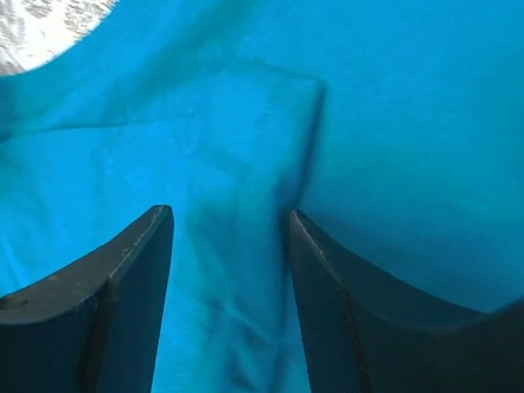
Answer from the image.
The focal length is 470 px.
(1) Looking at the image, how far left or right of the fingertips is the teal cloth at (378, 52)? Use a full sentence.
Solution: To be in line with the teal cloth at (378, 52), the fingertips should slide 4.7 centimeters right.
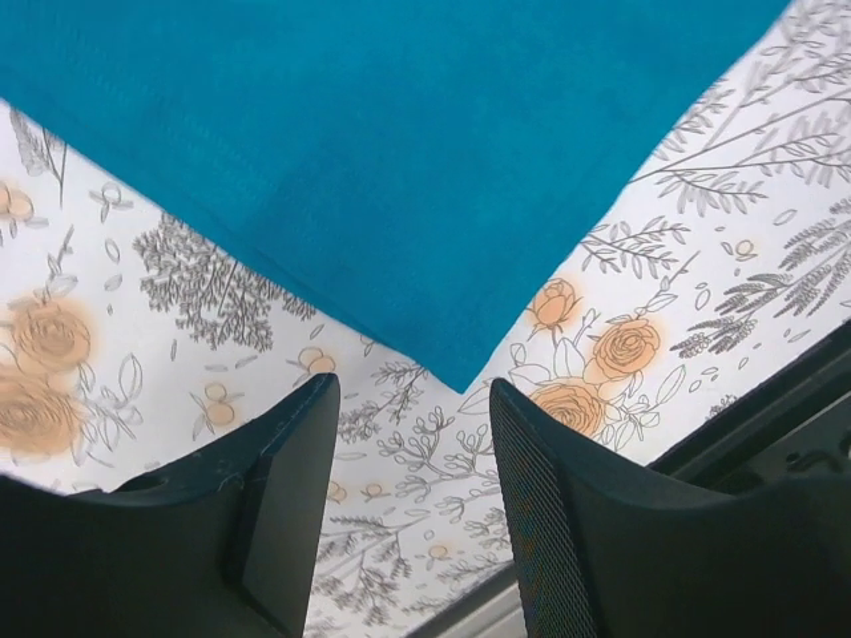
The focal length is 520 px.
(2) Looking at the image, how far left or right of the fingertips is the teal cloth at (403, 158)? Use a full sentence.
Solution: To be in line with the teal cloth at (403, 158), the fingertips should slide 0.3 centimeters left.
